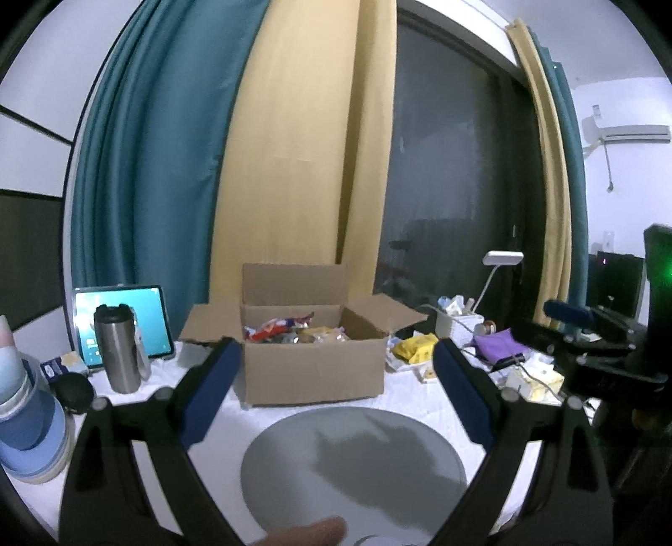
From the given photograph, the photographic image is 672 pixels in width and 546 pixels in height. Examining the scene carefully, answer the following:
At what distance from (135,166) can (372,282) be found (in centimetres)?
69.3

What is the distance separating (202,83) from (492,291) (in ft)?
4.512

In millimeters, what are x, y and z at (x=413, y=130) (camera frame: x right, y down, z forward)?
(278, -496, 780)

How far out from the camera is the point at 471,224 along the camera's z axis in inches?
36.84

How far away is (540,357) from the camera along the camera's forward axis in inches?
16.90

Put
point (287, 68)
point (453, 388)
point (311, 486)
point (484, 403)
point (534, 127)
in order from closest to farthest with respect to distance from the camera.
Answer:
1. point (484, 403)
2. point (453, 388)
3. point (311, 486)
4. point (287, 68)
5. point (534, 127)

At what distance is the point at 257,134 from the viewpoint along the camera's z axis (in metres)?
0.518

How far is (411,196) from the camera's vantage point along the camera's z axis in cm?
83.3

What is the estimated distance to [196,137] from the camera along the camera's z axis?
50.4 cm

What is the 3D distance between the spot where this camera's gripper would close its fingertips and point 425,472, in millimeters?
311

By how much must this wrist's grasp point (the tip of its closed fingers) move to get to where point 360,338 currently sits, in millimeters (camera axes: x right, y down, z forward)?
(63, 122, 460)

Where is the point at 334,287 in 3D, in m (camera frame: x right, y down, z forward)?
(0.001, 0.043, 0.672)

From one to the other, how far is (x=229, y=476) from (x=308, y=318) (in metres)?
0.367

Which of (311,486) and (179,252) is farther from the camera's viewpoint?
(179,252)

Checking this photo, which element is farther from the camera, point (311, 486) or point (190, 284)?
point (190, 284)

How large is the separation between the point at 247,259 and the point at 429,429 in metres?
0.525

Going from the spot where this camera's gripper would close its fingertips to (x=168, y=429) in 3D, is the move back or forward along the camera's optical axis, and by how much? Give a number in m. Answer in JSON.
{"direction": "back", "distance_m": 0.073}

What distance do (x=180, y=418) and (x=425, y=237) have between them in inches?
36.59

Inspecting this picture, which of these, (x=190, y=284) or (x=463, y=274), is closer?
(x=190, y=284)

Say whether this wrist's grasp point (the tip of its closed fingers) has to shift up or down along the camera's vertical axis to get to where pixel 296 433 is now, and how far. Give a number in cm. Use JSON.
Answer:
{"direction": "down", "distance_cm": 22.4}

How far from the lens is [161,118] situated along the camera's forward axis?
0.435 metres

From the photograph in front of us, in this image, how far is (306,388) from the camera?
16.22 inches

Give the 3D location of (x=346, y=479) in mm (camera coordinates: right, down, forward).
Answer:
(16, 277, 261)

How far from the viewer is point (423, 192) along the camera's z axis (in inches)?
33.08

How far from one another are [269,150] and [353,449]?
616 mm

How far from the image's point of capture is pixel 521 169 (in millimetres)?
981

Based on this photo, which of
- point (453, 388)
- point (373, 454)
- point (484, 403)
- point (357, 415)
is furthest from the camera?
point (357, 415)
